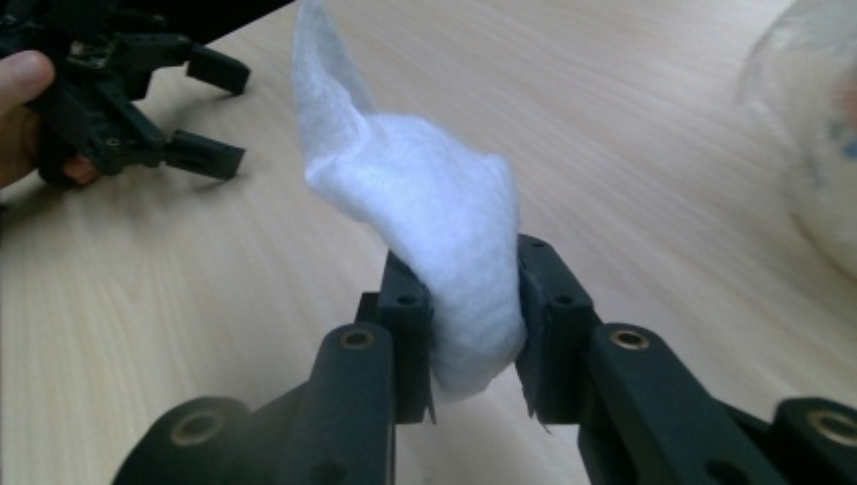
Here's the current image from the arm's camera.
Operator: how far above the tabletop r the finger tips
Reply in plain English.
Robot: The fingertips are 81 millimeters off the tabletop.
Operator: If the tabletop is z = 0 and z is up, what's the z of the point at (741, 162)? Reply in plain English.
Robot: The point at (741, 162) is 0 millimeters above the tabletop.
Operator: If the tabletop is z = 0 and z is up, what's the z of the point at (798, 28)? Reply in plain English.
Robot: Relative to the tabletop, the height of the point at (798, 28) is 68 millimeters.
